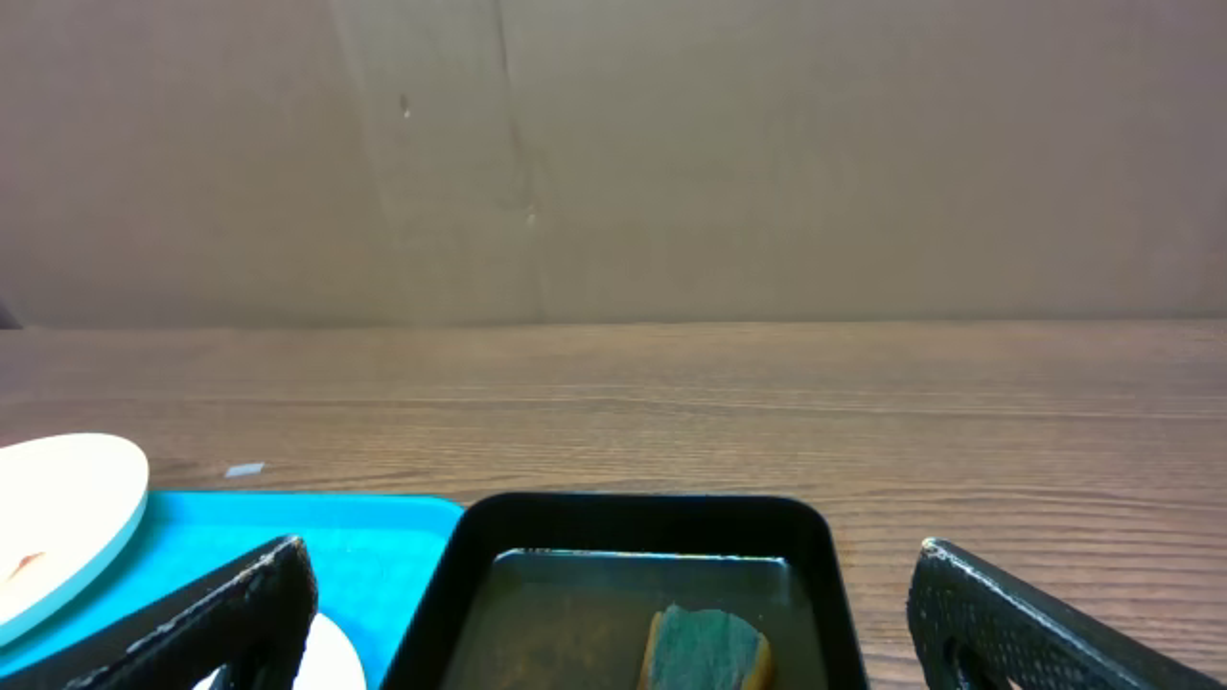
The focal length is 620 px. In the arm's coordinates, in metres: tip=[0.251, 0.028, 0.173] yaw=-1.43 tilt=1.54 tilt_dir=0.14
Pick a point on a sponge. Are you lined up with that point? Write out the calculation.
Sponge: at (710, 652)
Going straight down, the gripper lands: below the image
Error right in the image ≈ 0.031 m
Error up in the image ≈ 0.102 m
Image right, in the arm's axes = (cos(yaw), sin(yaw)) = (cos(-1.43), sin(-1.43)) = (0.140, -0.990)
Image up, in the arm's axes = (-sin(yaw), cos(yaw)) = (0.990, 0.140)
Move = error right × image right + error up × image up = 0.031 × (0.140, -0.990) + 0.102 × (0.990, 0.140) = (0.105, -0.016) m
Goal = tip + move = (0.251, 0.028) + (0.105, -0.016) = (0.356, 0.012) m
Length of the move = √(0.105² + (-0.016)²) = 0.106 m
Lined up (within 0.02 m)? 0.106 ≥ 0.02, so no
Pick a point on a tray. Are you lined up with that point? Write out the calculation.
Tray: at (372, 535)
Going straight down, the gripper lands: below the image
Error right in the image ≈ -0.156 m
Error up in the image ≈ 0.213 m
Image right, in the arm's axes = (cos(yaw), sin(yaw)) = (cos(-1.43), sin(-1.43)) = (0.140, -0.990)
Image up, in the arm's axes = (-sin(yaw), cos(yaw)) = (0.990, 0.140)
Move = error right × image right + error up × image up = -0.156 × (0.140, -0.990) + 0.213 × (0.990, 0.140) = (0.189, 0.184) m
Goal = tip + move = (0.251, 0.028) + (0.189, 0.184) = (0.440, 0.212) m
Length of the move = √(0.189² + 0.184²) = 0.264 m
Lined up (within 0.02 m)? 0.264 ≥ 0.02, so no
